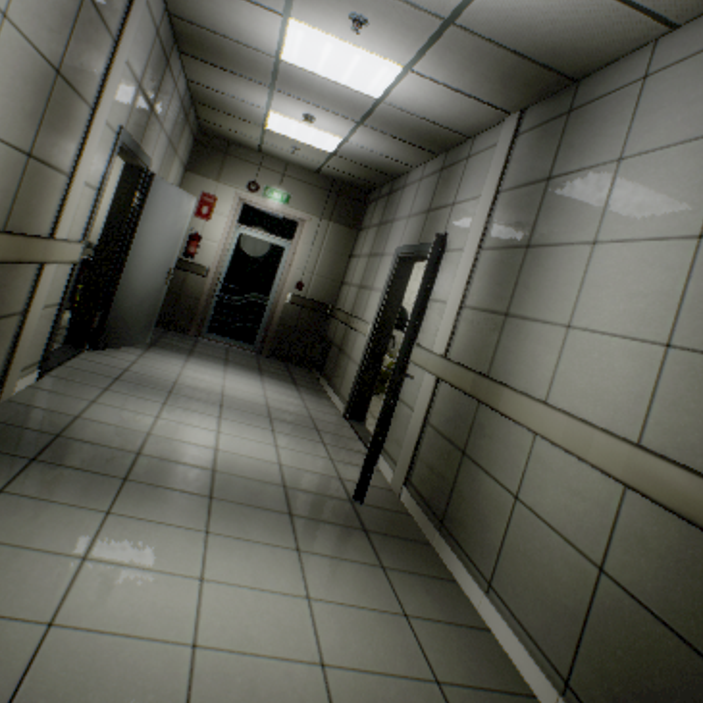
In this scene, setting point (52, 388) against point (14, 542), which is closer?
point (14, 542)

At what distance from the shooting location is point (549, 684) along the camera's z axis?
271 cm

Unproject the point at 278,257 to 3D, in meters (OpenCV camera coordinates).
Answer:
(-1.23, -1.71, 10.82)

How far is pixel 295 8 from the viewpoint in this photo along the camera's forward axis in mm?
4315

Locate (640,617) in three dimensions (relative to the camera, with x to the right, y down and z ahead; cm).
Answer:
(109, 98, 232)

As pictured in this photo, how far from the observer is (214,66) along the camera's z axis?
636 centimetres

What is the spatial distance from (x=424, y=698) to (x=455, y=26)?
370 centimetres

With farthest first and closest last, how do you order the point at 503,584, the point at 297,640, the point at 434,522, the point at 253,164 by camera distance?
the point at 253,164, the point at 434,522, the point at 503,584, the point at 297,640

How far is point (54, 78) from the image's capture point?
3415mm

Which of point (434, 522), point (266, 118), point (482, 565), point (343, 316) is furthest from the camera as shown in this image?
point (343, 316)

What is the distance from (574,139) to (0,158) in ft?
10.7

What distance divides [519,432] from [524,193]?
1.83 m

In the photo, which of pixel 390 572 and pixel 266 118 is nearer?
pixel 390 572

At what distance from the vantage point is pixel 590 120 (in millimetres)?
3659

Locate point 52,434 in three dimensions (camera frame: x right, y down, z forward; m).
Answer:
(-1.88, 0.50, 4.20)

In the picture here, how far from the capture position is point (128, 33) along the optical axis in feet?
14.1

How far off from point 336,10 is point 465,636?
13.0ft

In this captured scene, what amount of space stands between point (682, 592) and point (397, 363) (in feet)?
8.45

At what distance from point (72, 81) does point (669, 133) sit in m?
3.38

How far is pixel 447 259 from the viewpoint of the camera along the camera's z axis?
5.60 m

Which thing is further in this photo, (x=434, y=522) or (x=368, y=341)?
(x=368, y=341)

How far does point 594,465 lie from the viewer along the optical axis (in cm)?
273

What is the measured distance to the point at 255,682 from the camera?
2351mm
